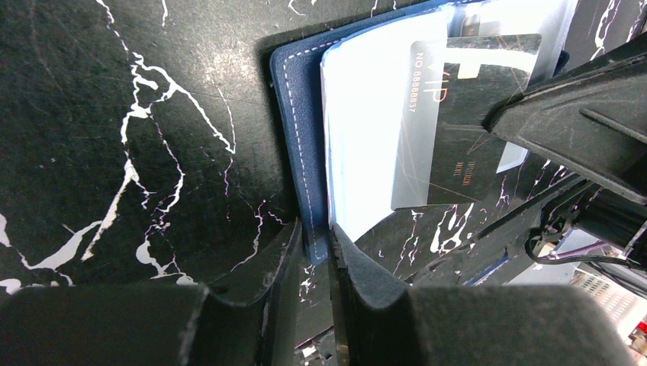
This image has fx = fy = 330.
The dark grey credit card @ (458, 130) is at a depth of 149 mm.
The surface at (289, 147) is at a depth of 122 mm.
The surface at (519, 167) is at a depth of 258 mm.
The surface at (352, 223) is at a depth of 152 mm.
